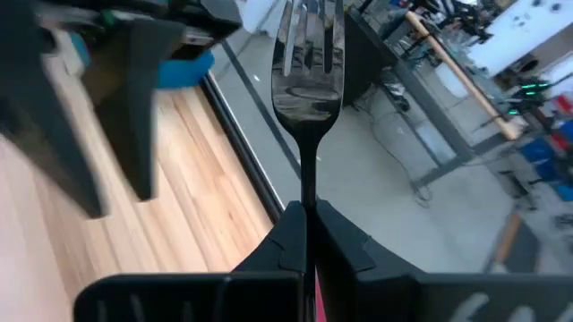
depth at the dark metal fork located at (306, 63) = 10.0cm.
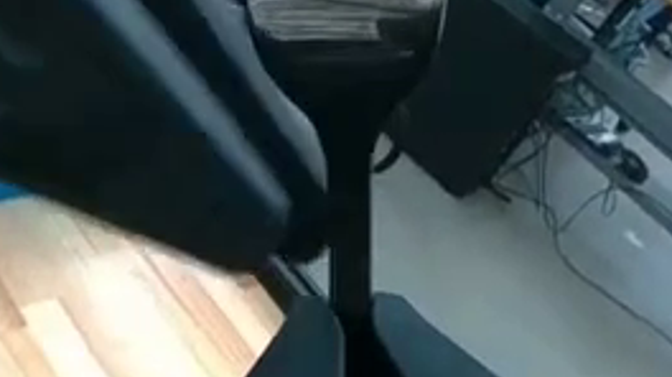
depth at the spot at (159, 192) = 10.5cm.
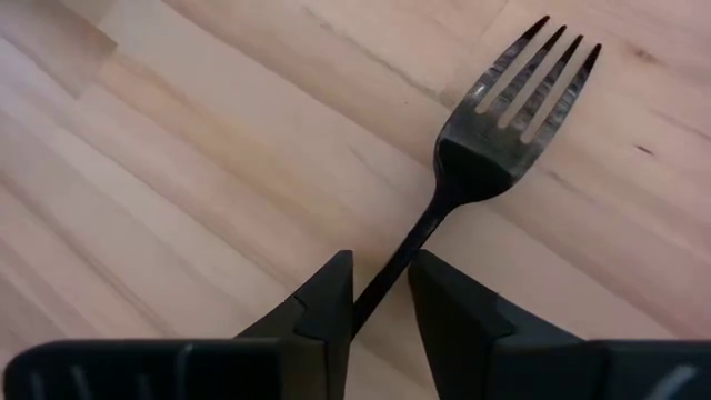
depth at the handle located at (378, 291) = 10.3cm.
